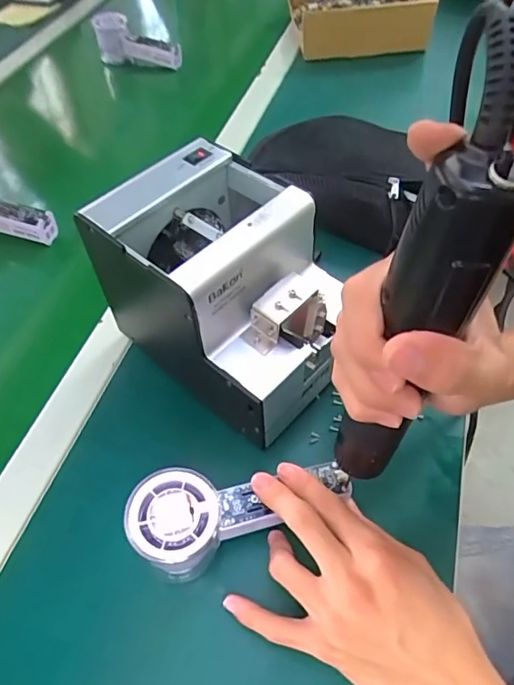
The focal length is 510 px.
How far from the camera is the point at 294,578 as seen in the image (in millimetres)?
301

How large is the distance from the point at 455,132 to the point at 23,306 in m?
0.514

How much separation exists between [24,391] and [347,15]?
72.5 cm

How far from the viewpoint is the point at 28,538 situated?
1.336ft

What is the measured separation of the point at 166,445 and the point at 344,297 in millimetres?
276

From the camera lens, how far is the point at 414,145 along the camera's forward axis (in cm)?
17.6

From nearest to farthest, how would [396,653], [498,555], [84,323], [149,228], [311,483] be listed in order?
[396,653]
[311,483]
[149,228]
[498,555]
[84,323]

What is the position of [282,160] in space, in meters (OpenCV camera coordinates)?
(0.028, -0.198, 0.547)

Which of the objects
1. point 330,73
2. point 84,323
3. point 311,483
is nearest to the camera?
point 311,483

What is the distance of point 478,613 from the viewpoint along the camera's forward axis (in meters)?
0.464

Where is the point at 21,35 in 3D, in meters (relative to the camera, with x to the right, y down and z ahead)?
(-0.533, -0.693, 1.139)

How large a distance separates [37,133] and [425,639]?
60.29 inches

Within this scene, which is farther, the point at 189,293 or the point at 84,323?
the point at 84,323

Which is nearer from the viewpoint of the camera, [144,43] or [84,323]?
[84,323]

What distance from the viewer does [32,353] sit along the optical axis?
0.580 m

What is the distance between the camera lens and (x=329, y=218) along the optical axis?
1.745 ft

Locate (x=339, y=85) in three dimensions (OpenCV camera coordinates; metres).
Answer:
(0.134, -0.420, 0.821)

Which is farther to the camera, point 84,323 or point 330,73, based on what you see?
point 330,73

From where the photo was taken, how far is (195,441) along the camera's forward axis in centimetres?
45.1

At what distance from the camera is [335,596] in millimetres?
284

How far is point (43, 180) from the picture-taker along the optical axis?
5.004ft

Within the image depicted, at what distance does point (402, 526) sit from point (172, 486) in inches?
6.28

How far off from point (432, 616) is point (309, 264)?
0.252 metres
